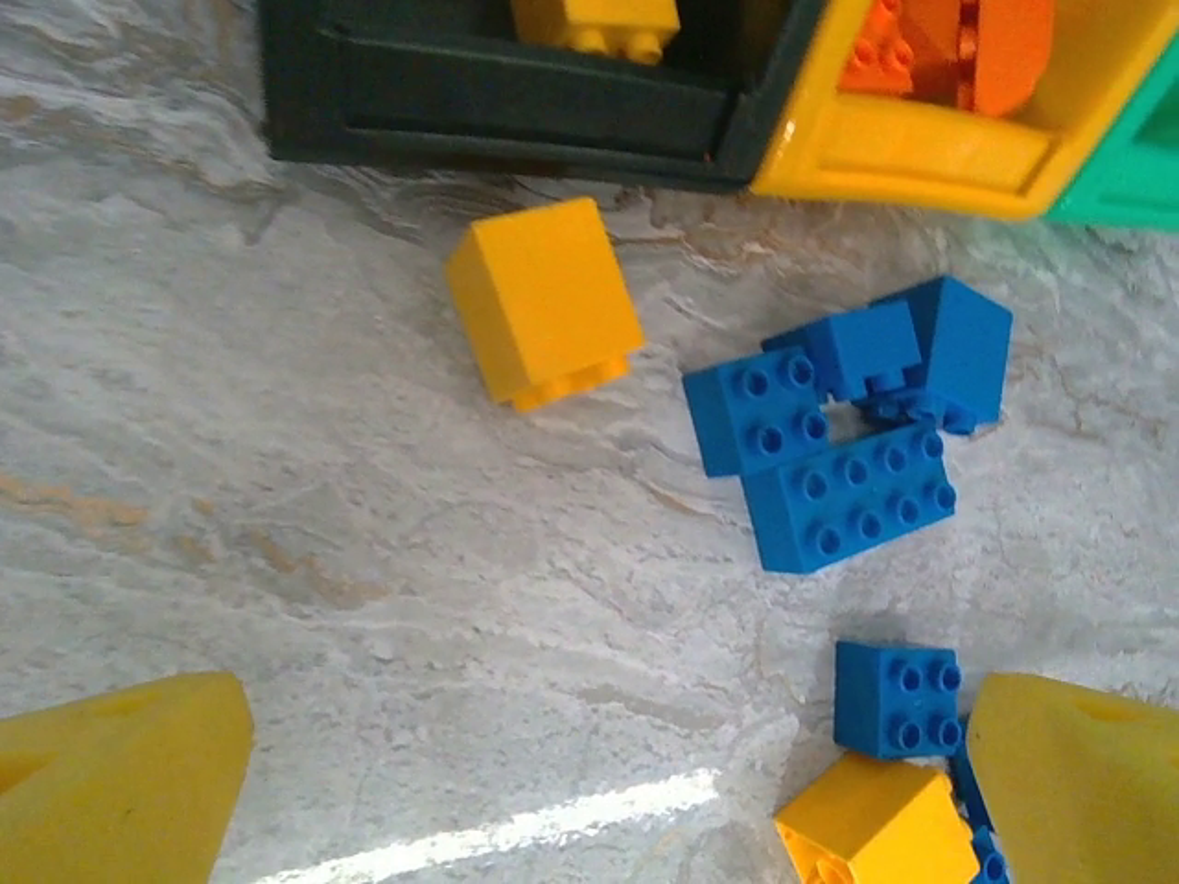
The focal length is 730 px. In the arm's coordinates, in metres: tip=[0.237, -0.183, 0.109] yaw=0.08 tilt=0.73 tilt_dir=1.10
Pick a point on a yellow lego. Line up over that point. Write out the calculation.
Yellow lego: at (544, 301)
Going straight down, the gripper lands at: (445, 640)
Offset right in the picture ≈ 0.012 m
Offset up in the picture ≈ 0.078 m
Picture right, in the arm's axes = (cos(yaw), sin(yaw)) = (cos(0.08), sin(0.08)) = (0.997, 0.080)
Picture up, in the arm's axes = (-sin(yaw), cos(yaw)) = (-0.080, 0.997)
Move = offset right * picture right + offset up * picture up = 0.012 * (0.997, 0.080) + 0.078 * (-0.080, 0.997) = (0.006, 0.079) m
Target = tip + move = (0.237, -0.183) + (0.006, 0.079) = (0.243, -0.104) m
Length of the move = sqrt(0.006^2 + 0.079^2) = 0.079 m
Lined up before the move (within 0.02 m)? 0.079 >= 0.02, so no
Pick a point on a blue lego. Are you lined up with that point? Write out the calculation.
Blue lego: at (898, 697)
Going straight down, the gripper lands at: (445, 640)
Offset right in the picture ≈ 0.130 m
Offset up in the picture ≈ -0.020 m
Picture right, in the arm's axes = (cos(yaw), sin(yaw)) = (cos(0.08), sin(0.08)) = (0.997, 0.080)
Picture up, in the arm's axes = (-sin(yaw), cos(yaw)) = (-0.080, 0.997)
Move = offset right * picture right + offset up * picture up = 0.130 * (0.997, 0.080) + (-0.020) * (-0.080, 0.997) = (0.131, -0.010) m
Target = tip + move = (0.237, -0.183) + (0.131, -0.010) = (0.368, -0.193) m
Length of the move = sqrt(0.131^2 + (-0.010)^2) = 0.131 m
Lined up (within 0.02 m)? 0.131 >= 0.02, so no
